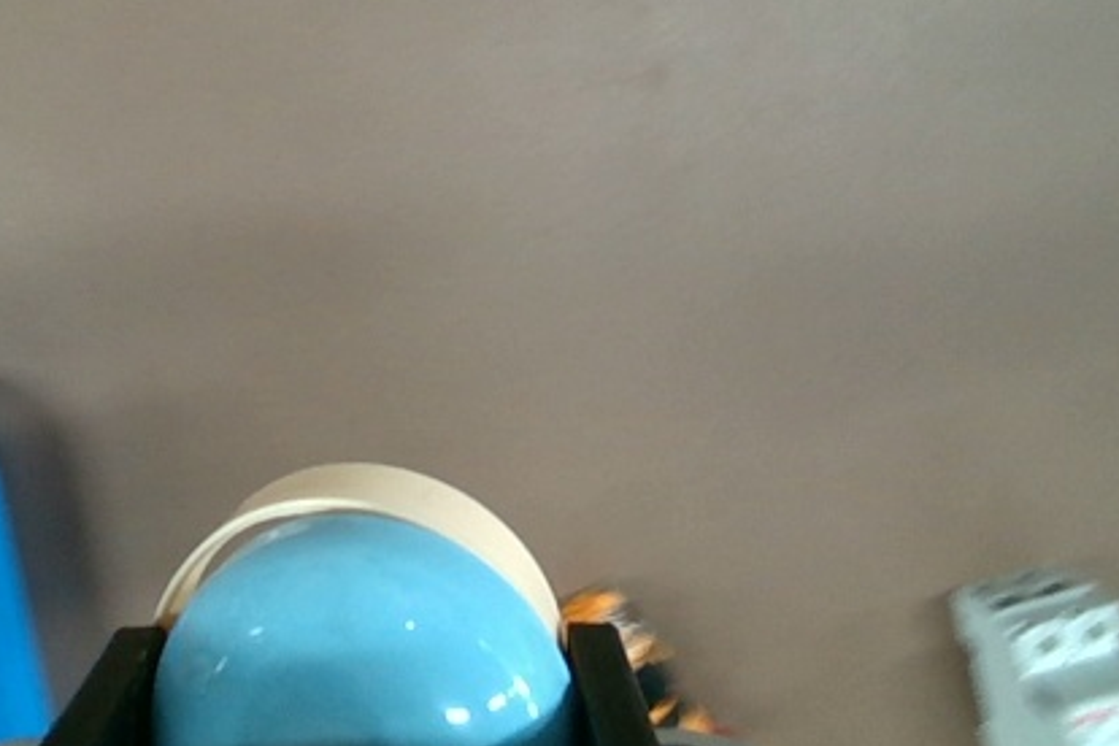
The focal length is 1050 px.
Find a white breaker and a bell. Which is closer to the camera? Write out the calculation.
White breaker: pixel (1077, 704), depth ≈ 34.0 cm
Bell: pixel (377, 704), depth ≈ 12.1 cm
Depths: 12.1 < 34.0
Closer to the camera: bell
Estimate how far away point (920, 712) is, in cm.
40.4
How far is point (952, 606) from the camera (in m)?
0.40
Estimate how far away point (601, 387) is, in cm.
38.4
